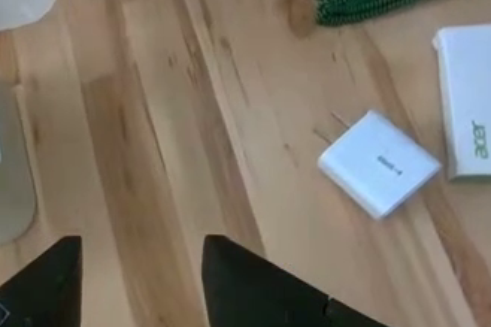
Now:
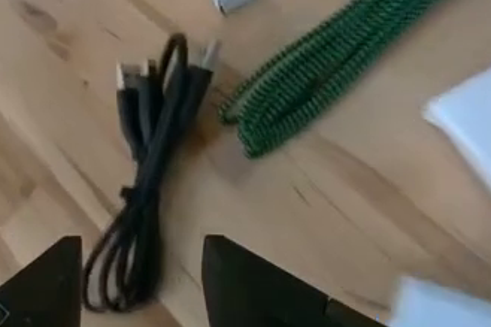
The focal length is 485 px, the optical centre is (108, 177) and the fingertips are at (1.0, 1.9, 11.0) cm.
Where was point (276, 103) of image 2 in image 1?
out of view
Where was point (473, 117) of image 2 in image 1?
[458, 46]
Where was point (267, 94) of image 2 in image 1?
out of view
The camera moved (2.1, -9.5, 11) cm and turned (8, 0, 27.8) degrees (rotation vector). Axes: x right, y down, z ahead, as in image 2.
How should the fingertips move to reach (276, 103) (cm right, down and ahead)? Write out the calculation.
Match in image 1: out of view, so can't triangulate
Depth ~ 19.3 cm
Right of the camera = (x - centre x) * depth / focal length = (276 - 108) * 19.3 / 485 = 6.7 cm
Down from the camera = (y - centre y) * depth / focal length = (103 - 177) * 19.3 / 485 = -2.9 cm
Offset = (right, down, depth) - fingertips = (6.7, -2.9, 19.3) - (1.0, 1.9, 11.0) = (5.7, -4.8, 8.3) cm
Between the fingers? no
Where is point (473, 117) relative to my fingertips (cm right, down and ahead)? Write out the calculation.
Match in image 1: (458, 46)
Lens distortion: small
With the camera's turn undone = (458, 46) rotated by (-8, 0, -27.8) degrees = (360, -25)
Parallax in y = -25 - 117 = -142 px
Pixels from centre = -25 - 177 = -202 px
Depth = (focal length * move down - pixels from centre * move ahead) / parallax = (485 * (-9.5) - (-202) * 11) / (-142) = (-4607.5 - (-2222)) / (-142) = -2385.5 / (-142) = 16.8 cm
Right of the camera ~ 12.8 cm
Down from the camera ~ -2.1 cm
Offset = (right, down, depth) - fingertips = (12.8, -2.1, 16.8) - (1.0, 1.9, 11.0) = (11.8, -4.0, 5.8) cm
Between the fingers? no
